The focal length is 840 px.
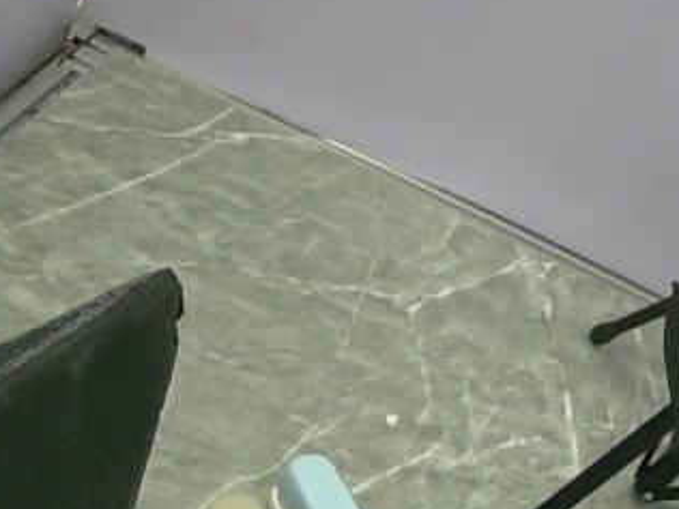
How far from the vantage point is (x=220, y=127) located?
74.1cm

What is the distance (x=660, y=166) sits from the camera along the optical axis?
2.432 ft

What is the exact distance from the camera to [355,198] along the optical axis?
74.6 cm

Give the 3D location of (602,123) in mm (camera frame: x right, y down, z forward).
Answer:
(237, -118, 731)

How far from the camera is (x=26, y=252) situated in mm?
564

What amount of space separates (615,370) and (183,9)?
497mm

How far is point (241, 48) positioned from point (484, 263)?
294mm

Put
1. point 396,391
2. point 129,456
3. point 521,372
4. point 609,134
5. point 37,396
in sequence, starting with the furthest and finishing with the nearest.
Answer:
point 609,134 → point 521,372 → point 396,391 → point 129,456 → point 37,396

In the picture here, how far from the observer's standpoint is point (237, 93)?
0.796 meters

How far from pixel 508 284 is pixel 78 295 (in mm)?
363

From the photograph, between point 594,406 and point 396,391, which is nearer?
point 396,391

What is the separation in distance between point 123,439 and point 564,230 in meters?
0.723

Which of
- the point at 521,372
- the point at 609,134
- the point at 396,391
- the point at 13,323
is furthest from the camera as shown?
the point at 609,134

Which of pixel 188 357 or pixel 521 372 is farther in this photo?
pixel 521 372

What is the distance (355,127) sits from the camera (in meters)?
0.793

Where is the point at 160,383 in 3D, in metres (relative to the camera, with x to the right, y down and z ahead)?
(-0.030, 0.021, 0.148)

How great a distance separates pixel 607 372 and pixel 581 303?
0.082 meters

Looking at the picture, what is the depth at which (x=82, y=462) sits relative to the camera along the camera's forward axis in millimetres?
119

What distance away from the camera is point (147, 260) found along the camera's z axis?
1.964 feet

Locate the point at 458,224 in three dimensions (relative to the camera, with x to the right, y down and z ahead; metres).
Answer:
(0.112, -0.028, 0.778)

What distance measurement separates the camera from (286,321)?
60.8 cm

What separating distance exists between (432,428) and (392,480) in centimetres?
5.8

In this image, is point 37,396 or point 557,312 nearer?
point 37,396
